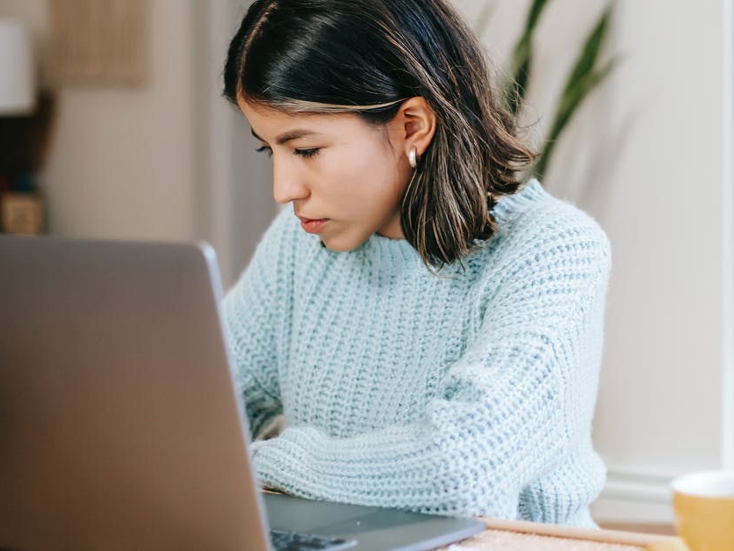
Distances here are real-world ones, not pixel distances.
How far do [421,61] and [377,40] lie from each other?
6cm

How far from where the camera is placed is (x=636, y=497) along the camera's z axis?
3.04 meters

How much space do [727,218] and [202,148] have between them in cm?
179

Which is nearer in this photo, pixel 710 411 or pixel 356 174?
pixel 356 174

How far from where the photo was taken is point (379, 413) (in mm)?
1415

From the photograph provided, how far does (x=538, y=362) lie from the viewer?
1.14 meters

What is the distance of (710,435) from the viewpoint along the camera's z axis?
294cm

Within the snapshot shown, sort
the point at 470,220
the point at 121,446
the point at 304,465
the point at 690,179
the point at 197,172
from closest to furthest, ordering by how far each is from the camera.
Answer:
the point at 121,446 → the point at 304,465 → the point at 470,220 → the point at 690,179 → the point at 197,172

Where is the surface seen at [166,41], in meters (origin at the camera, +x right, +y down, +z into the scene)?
(-0.64, -0.75, 3.94)

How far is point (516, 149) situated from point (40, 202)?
320cm

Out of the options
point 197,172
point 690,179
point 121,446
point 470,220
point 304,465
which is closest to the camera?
point 121,446

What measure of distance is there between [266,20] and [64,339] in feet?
1.76

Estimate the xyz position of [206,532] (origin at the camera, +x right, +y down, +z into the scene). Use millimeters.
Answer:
(-109, 176, 840)

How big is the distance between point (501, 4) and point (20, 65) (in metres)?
1.71

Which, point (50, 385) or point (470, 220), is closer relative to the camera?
point (50, 385)

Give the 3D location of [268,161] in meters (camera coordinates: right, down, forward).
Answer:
(-0.31, -0.36, 3.85)

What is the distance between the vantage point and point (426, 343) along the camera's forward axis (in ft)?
4.60

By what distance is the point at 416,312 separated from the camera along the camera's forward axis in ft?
4.66

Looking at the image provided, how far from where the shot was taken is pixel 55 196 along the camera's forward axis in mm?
4351

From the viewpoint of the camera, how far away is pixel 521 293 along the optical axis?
1.23 meters

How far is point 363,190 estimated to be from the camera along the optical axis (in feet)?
4.31

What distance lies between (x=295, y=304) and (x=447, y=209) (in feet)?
0.98
